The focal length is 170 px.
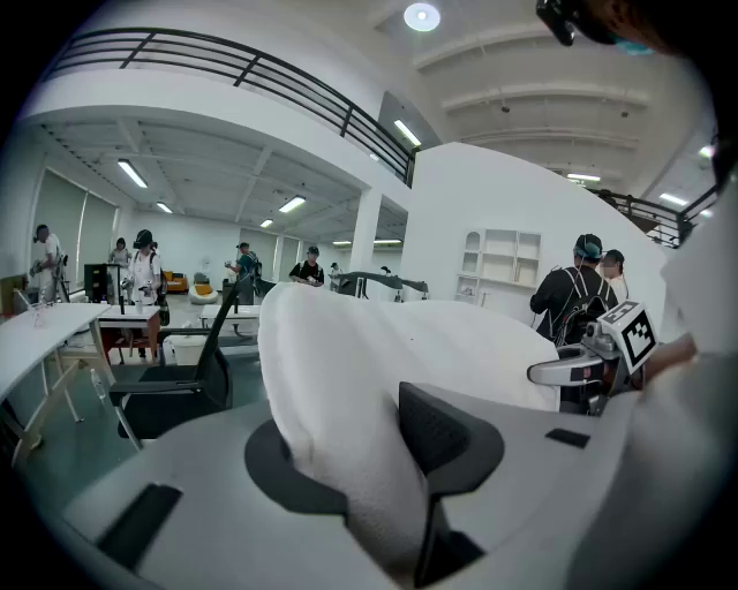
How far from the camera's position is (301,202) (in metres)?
2.90

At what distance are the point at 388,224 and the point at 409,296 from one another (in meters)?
3.01

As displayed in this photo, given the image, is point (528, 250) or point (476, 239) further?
point (476, 239)

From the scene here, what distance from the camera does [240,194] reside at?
3.12 metres

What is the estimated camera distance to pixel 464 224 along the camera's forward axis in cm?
225.3

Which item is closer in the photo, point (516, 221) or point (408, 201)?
point (516, 221)

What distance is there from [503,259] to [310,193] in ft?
11.49

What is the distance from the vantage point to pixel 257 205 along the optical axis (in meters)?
3.96

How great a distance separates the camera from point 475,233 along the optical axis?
1999mm

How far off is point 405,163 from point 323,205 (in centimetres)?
209.2

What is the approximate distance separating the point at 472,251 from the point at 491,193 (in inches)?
37.78

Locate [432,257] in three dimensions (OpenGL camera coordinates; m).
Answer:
(0.957, 0.617, -2.608)

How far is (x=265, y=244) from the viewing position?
5.56m

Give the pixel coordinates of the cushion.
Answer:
(345, 392)

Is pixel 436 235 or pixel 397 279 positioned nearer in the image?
pixel 397 279

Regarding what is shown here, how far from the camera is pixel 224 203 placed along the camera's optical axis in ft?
11.65

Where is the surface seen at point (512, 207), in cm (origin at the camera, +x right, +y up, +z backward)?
(183.3, 116.2, -176.0)

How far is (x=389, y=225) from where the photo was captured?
456.6 centimetres
